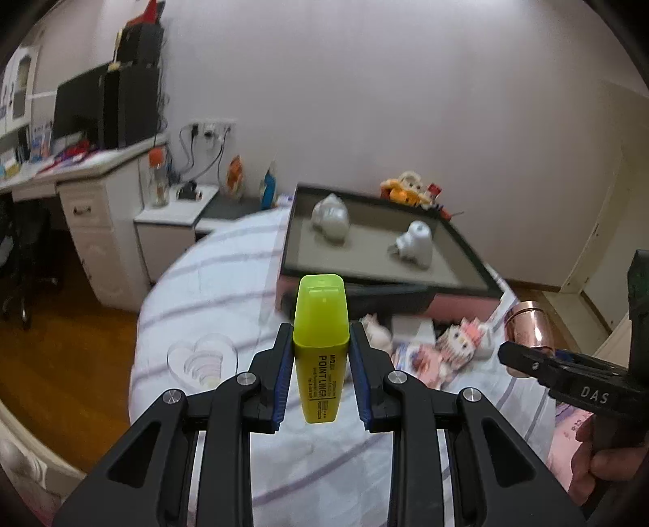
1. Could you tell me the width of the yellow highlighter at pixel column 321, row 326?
It's about 2.2 cm across.
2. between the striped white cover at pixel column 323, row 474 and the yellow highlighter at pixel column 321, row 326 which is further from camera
The more distant is the striped white cover.
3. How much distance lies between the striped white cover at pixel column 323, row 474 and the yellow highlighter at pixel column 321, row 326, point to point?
Around 12.5 cm.
